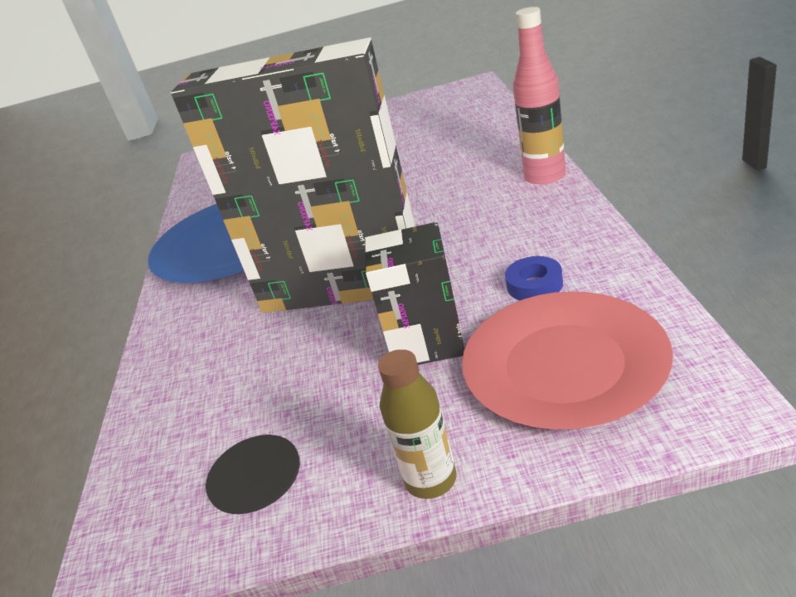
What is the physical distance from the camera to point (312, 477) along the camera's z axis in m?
0.644

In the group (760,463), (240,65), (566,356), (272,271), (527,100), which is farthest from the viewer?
(527,100)

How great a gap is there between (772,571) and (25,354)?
6.709ft

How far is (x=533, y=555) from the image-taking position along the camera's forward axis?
48.74 inches

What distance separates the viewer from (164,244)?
1072 mm

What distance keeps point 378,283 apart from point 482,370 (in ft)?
0.440

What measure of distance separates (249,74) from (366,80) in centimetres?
12.0

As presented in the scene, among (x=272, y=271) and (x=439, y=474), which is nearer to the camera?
(x=439, y=474)

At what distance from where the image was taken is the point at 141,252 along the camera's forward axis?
2.542 meters

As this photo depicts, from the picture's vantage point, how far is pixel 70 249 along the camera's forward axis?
269.1 centimetres

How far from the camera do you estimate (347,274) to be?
832mm

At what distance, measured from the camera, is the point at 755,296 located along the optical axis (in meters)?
1.651

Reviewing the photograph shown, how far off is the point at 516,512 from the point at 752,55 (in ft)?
9.239

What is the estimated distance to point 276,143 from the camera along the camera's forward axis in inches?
29.08

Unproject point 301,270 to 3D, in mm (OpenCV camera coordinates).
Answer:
(-116, -33, 836)

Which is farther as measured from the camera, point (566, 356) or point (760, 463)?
point (566, 356)

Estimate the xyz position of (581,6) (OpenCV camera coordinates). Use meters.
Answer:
(0.998, -1.589, 3.797)
